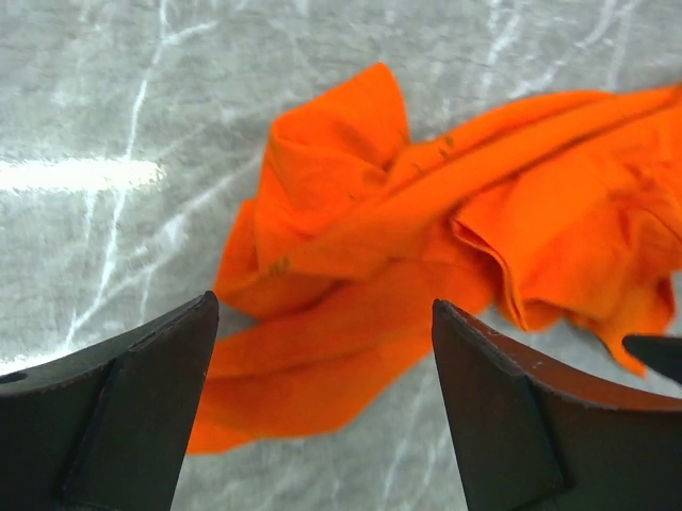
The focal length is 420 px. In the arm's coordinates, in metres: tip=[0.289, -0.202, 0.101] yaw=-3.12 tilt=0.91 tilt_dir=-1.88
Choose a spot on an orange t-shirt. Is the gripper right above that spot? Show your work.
Orange t-shirt: at (426, 234)
Going straight down, the gripper lands at: (288, 292)
Gap right in the picture ≈ 0.080 m
Gap up in the picture ≈ 0.028 m
Picture right, in the arm's axes = (cos(yaw), sin(yaw)) = (cos(-3.12), sin(-3.12)) = (-1.000, -0.022)
Picture up, in the arm's axes = (-sin(yaw), cos(yaw)) = (0.022, -1.000)
Move = gap right * picture right + gap up * picture up = 0.080 * (-1.000, -0.022) + 0.028 * (0.022, -1.000) = (-0.079, -0.030) m
New position = tip + move = (0.289, -0.202) + (-0.079, -0.030) = (0.210, -0.232) m
Distance to move = sqrt((-0.079)^2 + (-0.030)^2) = 0.085 m
Lined up (within 0.02 m)? 0.085 >= 0.02, so no
